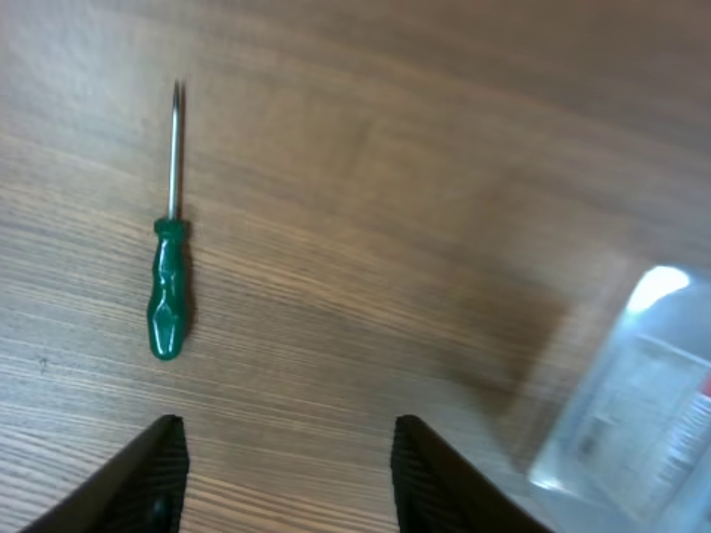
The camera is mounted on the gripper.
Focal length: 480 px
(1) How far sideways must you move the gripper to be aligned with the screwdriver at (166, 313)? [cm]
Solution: Left by 6.3 cm
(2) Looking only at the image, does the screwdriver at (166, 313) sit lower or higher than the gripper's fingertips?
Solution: Higher
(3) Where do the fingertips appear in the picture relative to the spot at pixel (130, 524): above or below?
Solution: Above
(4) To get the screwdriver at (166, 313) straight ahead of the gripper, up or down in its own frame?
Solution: Down
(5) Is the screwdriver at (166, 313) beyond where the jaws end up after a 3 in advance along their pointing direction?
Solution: Yes
